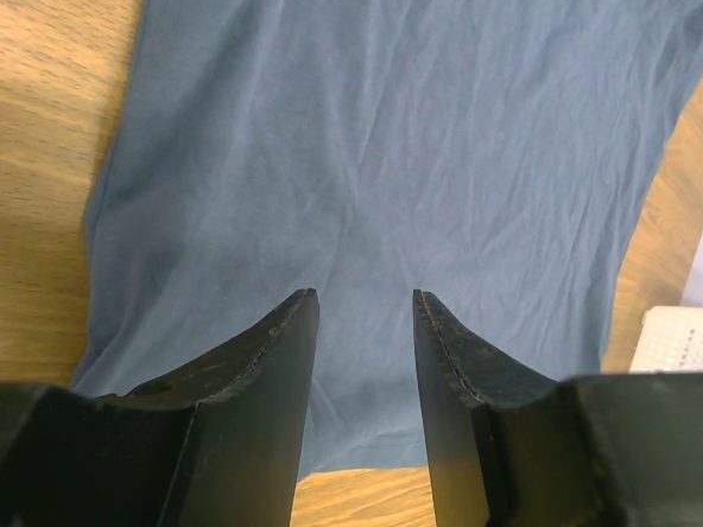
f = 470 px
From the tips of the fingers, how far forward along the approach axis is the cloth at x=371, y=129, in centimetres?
10.1

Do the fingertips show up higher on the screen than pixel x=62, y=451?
yes

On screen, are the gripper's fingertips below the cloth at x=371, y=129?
yes

